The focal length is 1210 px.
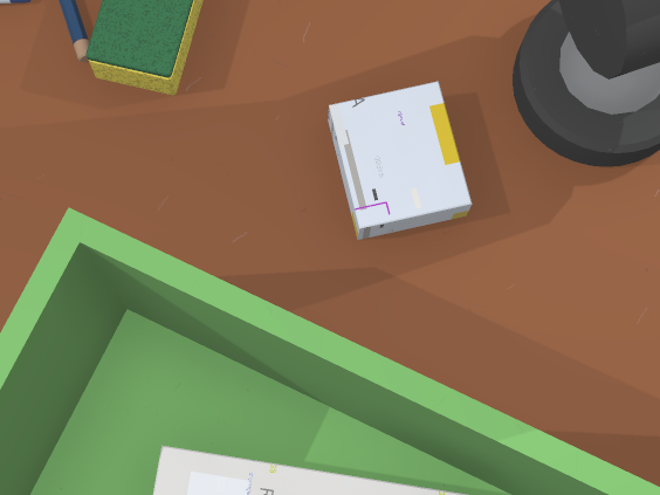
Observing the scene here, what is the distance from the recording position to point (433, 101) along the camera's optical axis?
2.515ft

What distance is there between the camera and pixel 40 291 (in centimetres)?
58.7

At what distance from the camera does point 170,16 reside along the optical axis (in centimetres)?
76.9

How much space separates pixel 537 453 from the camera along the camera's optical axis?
57.3 centimetres

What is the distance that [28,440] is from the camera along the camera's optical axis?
667 mm

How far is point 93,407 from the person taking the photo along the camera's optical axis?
2.427ft

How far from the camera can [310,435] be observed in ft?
2.423

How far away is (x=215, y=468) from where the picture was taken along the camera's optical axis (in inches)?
25.65

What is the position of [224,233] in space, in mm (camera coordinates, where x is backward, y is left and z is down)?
(-772, 68, -9)

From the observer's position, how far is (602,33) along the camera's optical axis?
2.103 ft
